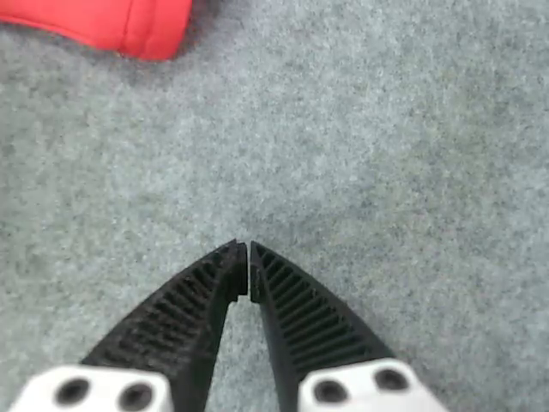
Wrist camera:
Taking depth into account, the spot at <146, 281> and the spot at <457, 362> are 11 centimeters apart.
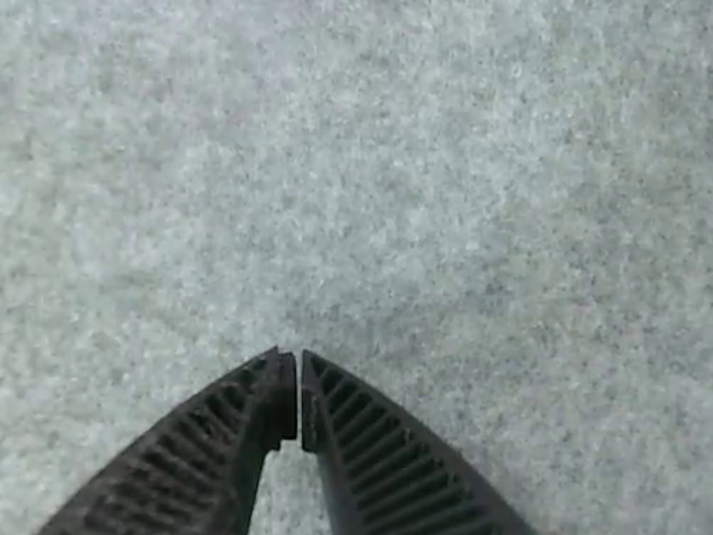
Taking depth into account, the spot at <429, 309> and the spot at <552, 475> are 4 centimeters apart.
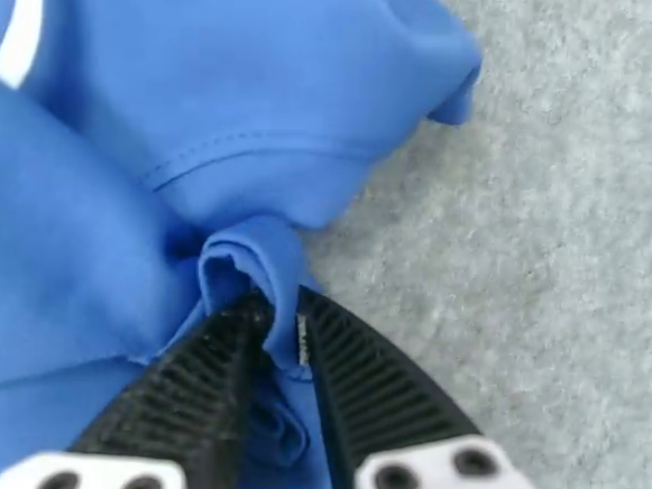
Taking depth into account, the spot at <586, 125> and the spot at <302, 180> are 10 centimeters apart.
